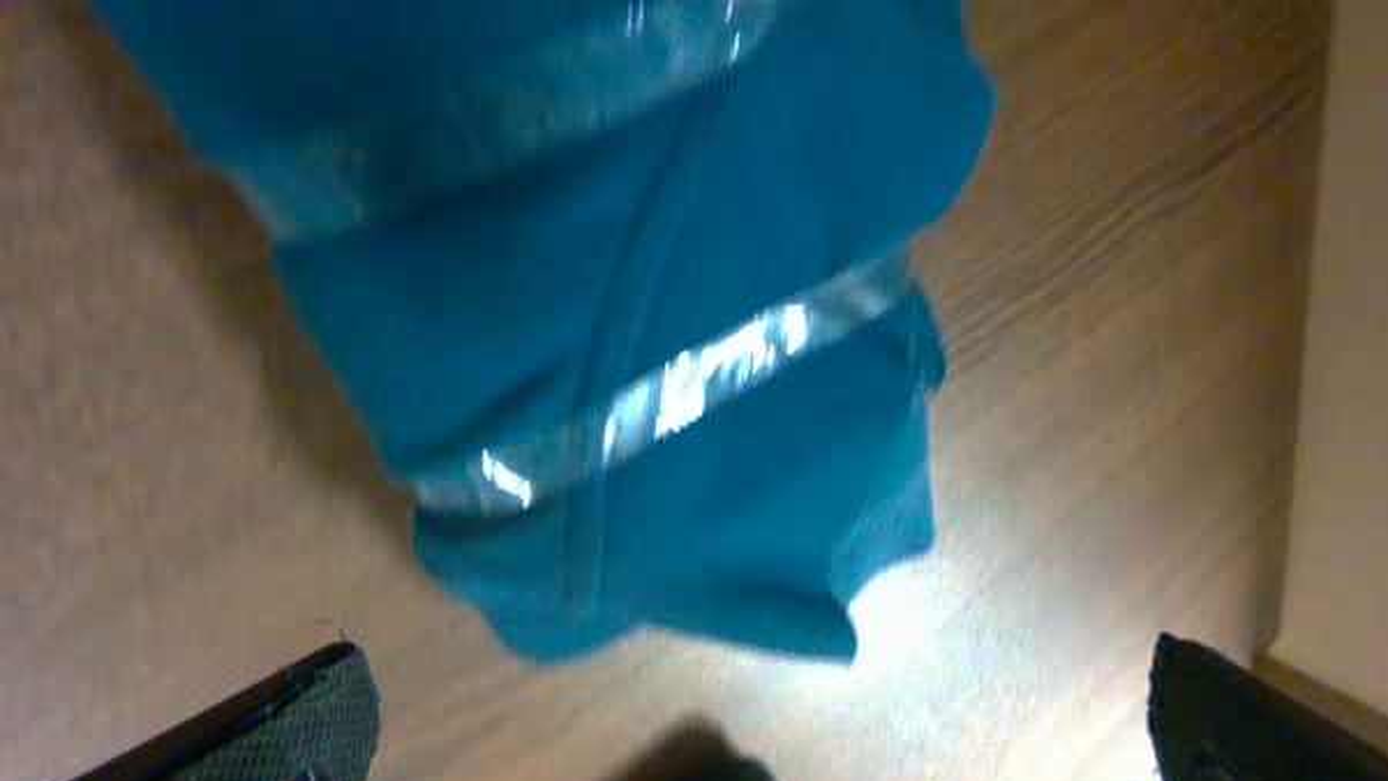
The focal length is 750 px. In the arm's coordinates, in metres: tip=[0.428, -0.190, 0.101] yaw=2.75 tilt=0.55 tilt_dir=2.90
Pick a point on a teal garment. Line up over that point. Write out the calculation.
Teal garment: at (511, 287)
Where the gripper would land: (570, 501)
Offset right in the picture ≈ -0.008 m
Offset up in the picture ≈ 0.043 m
Picture right, in the arm's axes = (cos(yaw), sin(yaw)) = (cos(2.75), sin(2.75)) = (-0.924, 0.382)
Picture up, in the arm's axes = (-sin(yaw), cos(yaw)) = (-0.382, -0.924)
Move = offset right * picture right + offset up * picture up = -0.008 * (-0.924, 0.382) + 0.043 * (-0.382, -0.924) = (-0.009, -0.043) m
New position = tip + move = (0.428, -0.190) + (-0.009, -0.043) = (0.419, -0.233) m
Distance to move = sqrt((-0.009)^2 + (-0.043)^2) = 0.044 m
Lined up before moving (within 0.02 m)? 0.044 >= 0.02, so no
